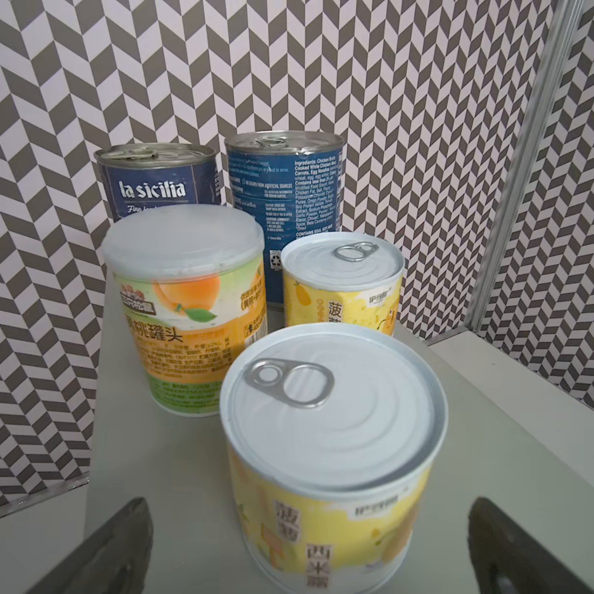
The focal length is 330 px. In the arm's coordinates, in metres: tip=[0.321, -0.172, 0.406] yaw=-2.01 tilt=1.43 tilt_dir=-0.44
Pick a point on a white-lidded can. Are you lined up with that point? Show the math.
White-lidded can: pixel (344, 271)
Going straight down, the gripper lands at: (302, 517)
Gap right in the picture: about 0.025 m
Gap up in the picture: about 0.119 m
Picture right, in the arm's axes = (cos(yaw), sin(yaw)) = (cos(-2.01), sin(-2.01)) = (-0.425, -0.905)
Picture up, in the arm's axes = (-sin(yaw), cos(yaw)) = (0.905, -0.425)
Move = gap right * picture right + gap up * picture up = 0.025 * (-0.425, -0.905) + 0.119 * (0.905, -0.425) = (0.097, -0.073) m
Target = tip + move = (0.321, -0.172) + (0.097, -0.073) = (0.418, -0.245) m
Distance to move = sqrt(0.097^2 + (-0.073)^2) = 0.121 m
Lined up (within 0.02 m)? 0.121 >= 0.02, so no
